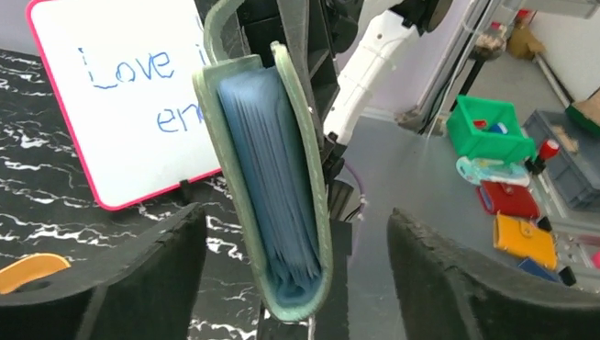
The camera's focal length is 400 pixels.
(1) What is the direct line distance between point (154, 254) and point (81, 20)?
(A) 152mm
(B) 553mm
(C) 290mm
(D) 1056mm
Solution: (B)
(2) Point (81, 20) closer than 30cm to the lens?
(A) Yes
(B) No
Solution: (B)
